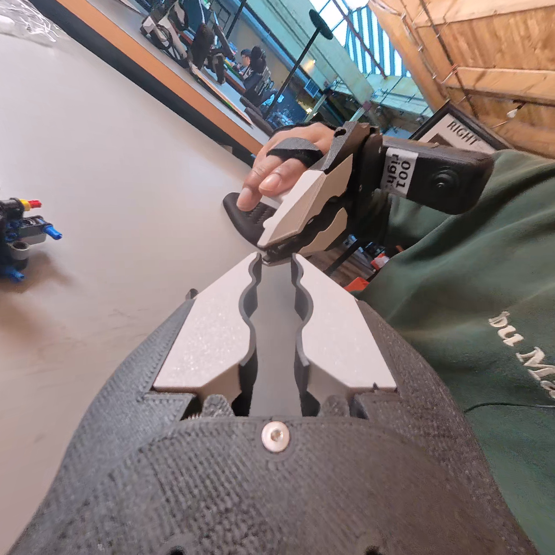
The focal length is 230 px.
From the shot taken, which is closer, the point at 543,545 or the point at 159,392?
the point at 159,392

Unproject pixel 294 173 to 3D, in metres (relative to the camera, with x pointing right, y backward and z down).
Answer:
(0.012, -0.169, -0.076)

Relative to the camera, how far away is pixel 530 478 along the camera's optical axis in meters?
0.159

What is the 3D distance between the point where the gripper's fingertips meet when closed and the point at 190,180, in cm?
27.6

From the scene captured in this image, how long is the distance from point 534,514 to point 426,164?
252mm

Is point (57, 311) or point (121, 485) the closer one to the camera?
point (121, 485)

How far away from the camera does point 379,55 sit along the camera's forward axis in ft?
16.221

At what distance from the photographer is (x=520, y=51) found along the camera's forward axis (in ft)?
10.327

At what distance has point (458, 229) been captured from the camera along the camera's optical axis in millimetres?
283

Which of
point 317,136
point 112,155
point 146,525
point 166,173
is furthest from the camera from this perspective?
point 166,173

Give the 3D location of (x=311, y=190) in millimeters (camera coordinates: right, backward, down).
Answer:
(22, -152, -57)

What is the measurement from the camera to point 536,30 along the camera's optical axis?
280.5cm

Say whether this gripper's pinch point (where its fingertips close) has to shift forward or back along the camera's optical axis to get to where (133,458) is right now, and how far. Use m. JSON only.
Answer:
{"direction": "back", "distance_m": 0.106}

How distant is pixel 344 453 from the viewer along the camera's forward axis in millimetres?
48

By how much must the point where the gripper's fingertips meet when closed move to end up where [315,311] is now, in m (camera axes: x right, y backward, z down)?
(0.015, 0.063, 0.028)

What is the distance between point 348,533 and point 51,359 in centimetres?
14.9

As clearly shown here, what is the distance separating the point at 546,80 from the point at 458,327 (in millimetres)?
5171

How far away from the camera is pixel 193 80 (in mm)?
599

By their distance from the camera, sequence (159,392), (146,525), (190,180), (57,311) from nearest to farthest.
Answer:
(146,525) < (159,392) < (57,311) < (190,180)

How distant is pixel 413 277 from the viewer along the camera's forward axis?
29.7 centimetres

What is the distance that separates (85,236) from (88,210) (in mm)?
33

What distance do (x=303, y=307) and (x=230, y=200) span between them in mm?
307

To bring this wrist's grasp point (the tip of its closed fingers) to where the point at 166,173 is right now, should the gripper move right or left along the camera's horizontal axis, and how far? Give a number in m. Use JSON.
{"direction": "left", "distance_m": 0.153}

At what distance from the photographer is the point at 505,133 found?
167.40 inches

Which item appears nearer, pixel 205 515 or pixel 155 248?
pixel 205 515

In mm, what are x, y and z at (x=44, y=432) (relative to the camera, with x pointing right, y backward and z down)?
(-101, -101, 67)

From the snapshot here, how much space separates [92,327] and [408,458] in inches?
6.52
